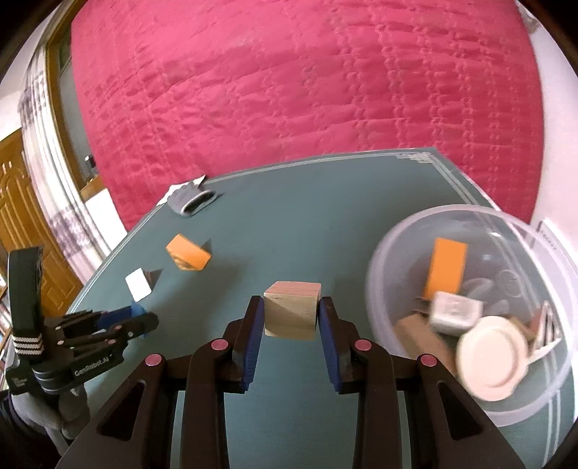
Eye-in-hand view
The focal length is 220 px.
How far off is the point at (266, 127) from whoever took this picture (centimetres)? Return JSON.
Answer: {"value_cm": 51.1}
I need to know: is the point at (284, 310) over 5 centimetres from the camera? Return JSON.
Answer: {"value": true}
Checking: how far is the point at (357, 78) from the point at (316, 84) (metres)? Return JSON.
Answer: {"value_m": 0.098}
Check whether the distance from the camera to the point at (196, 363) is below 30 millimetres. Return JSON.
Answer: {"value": false}
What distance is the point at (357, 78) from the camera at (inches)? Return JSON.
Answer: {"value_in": 15.5}
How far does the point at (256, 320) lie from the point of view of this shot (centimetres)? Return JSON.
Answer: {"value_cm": 9.7}
